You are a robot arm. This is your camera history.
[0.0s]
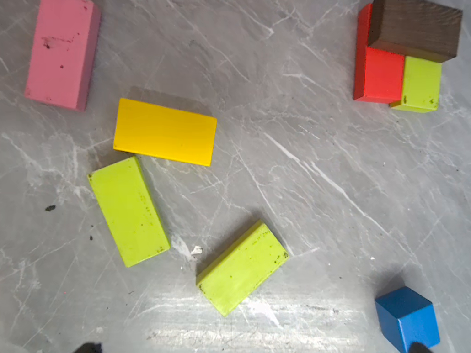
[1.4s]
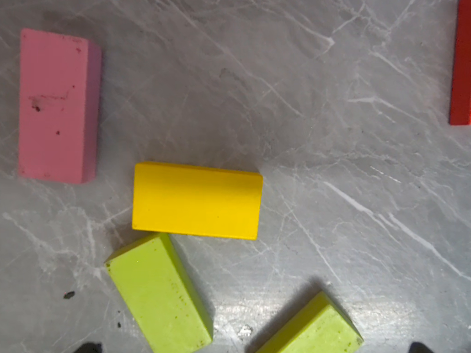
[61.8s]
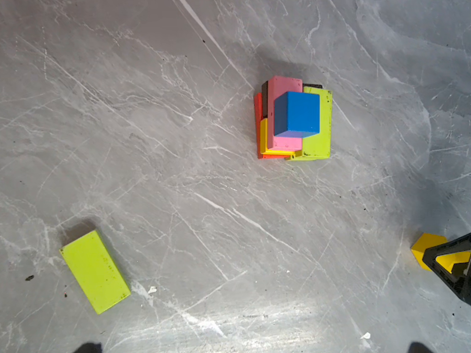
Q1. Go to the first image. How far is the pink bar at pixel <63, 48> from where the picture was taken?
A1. 0.180 m

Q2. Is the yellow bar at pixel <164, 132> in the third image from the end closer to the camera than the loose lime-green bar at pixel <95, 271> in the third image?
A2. Yes

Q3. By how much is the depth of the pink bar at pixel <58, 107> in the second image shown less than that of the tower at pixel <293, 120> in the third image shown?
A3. 0.109 m

